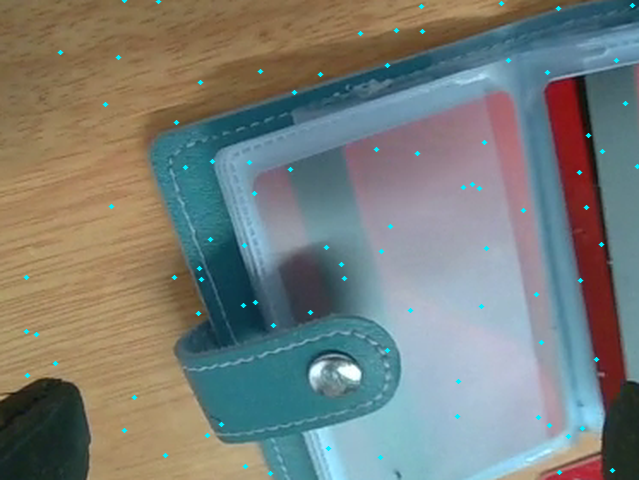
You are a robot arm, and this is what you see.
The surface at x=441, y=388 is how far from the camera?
14.4 cm.
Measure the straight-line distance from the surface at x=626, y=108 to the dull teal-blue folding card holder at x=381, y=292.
5.9 cm.
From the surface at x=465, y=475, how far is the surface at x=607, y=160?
7.6 cm.
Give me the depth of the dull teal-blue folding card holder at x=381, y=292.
13.4 cm.
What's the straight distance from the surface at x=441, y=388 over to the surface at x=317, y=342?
3.8 cm.
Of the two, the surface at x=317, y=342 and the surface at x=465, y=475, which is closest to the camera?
The surface at x=317, y=342.
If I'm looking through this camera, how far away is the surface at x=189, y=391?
15.3 cm.
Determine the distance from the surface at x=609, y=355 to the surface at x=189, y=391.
9.3 cm.
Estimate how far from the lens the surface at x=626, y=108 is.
12.3 cm.
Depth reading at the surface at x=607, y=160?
12.9 cm.
